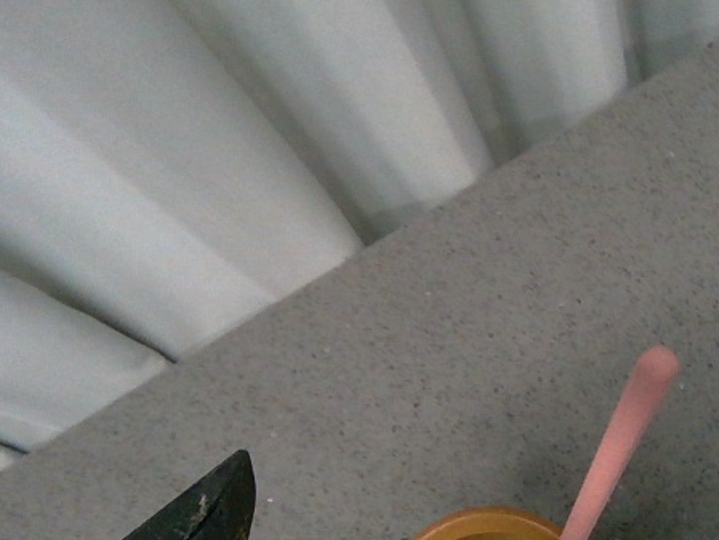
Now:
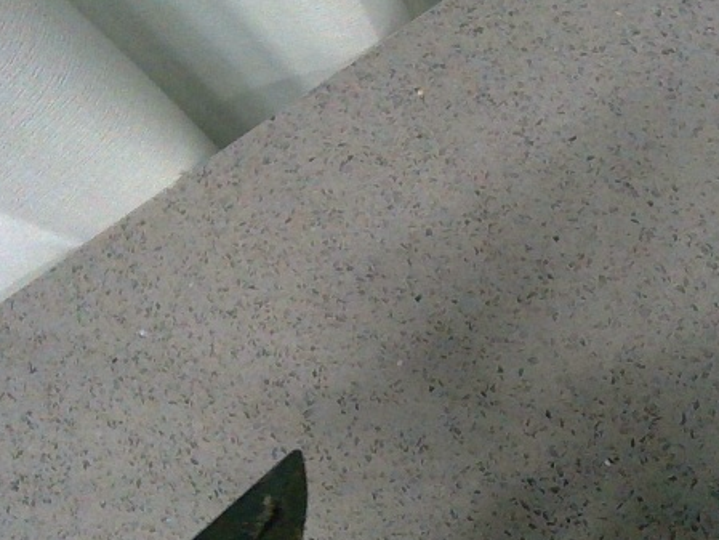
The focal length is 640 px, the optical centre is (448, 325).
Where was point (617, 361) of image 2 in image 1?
[613, 373]
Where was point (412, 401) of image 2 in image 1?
[483, 396]
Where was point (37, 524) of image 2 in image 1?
hidden
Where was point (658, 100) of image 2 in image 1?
[646, 218]
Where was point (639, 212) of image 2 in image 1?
[631, 285]
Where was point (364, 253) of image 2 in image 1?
[458, 307]
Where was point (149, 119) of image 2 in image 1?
[332, 223]
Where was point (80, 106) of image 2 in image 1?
[299, 214]
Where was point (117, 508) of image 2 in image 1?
[289, 461]
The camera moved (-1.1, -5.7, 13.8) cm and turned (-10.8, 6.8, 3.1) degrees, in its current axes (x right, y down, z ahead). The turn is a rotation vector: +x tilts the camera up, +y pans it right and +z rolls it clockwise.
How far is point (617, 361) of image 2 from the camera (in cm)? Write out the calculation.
In image 1: (613, 373)
Lens distortion: small
Without the rotation = (613, 373) rotated by (10.8, -6.8, -3.1) degrees = (534, 245)
Parallax in y = 245 - 361 = -116 px
Pixels from centre = 245 - 325 = -80 px
Depth = (focal length * move down - pixels from centre * move ahead) / parallax = (640 * (-5.7) - (-80) * 13.8) / (-116) = (-3648 - (-1104)) / (-116) = -2544 / (-116) = 21.9 cm
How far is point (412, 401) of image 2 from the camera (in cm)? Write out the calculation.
In image 1: (483, 396)
Lens distortion: small
Without the rotation = (483, 396) rotated by (10.8, -6.8, -3.1) degrees = (407, 275)
Parallax in y = 275 - 401 = -126 px
Pixels from centre = 275 - 325 = -50 px
Depth = (focal length * move down - pixels from centre * move ahead) / parallax = (640 * (-5.7) - (-50) * 13.8) / (-126) = (-3648 - (-690)) / (-126) = -2958 / (-126) = 23.5 cm
